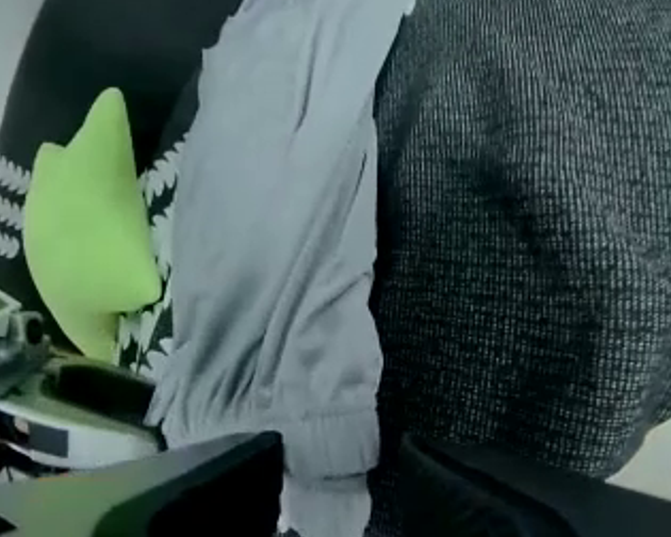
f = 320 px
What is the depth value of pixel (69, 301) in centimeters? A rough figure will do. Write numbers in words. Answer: Thirty-four centimetres
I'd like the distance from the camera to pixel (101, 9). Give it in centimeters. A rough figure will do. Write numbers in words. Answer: Thirty-two centimetres
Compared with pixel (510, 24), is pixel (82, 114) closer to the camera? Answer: No
